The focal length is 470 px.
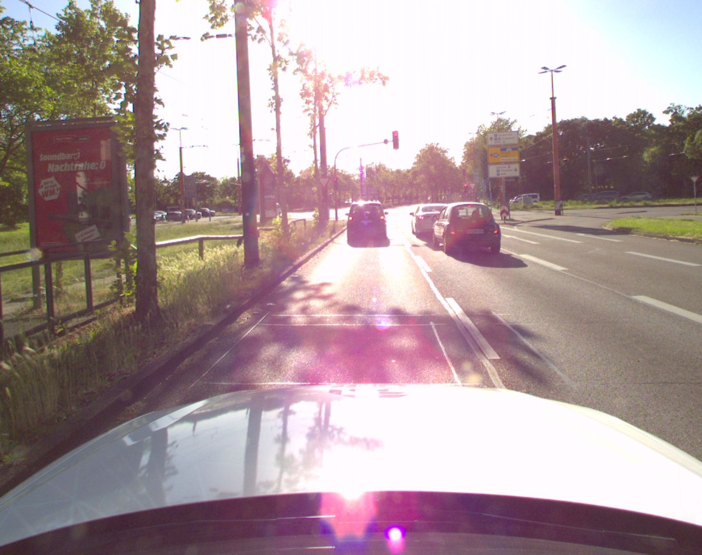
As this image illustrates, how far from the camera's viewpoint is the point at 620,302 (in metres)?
7.06

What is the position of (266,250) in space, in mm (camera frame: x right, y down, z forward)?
(-2166, -712, 12291)

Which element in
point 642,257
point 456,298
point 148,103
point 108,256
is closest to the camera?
point 148,103

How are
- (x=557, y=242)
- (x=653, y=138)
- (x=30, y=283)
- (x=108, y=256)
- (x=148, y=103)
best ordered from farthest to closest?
(x=653, y=138), (x=557, y=242), (x=30, y=283), (x=108, y=256), (x=148, y=103)

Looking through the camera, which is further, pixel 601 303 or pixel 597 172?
pixel 597 172

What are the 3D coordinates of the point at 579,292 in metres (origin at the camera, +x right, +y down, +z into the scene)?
(3.81, 0.22, 7.92)

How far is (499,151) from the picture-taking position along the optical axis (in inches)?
1291

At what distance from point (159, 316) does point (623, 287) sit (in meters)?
7.36

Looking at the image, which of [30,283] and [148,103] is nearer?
[148,103]

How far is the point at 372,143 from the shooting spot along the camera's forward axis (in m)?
28.6

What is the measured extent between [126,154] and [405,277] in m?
5.90

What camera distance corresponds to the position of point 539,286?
8.53 meters

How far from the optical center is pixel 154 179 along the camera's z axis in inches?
224

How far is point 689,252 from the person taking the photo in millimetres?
12593

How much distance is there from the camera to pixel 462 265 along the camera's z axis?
1142 cm

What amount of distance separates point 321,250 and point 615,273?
875 centimetres

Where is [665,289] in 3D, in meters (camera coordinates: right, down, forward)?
(5.25, 0.18, 7.89)

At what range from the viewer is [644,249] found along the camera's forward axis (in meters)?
13.5

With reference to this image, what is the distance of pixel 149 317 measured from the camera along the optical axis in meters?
5.83

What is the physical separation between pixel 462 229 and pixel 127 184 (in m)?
9.48

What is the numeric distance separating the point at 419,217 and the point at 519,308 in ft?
44.3

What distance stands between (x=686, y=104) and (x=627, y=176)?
1404 centimetres

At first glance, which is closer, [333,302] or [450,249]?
[333,302]
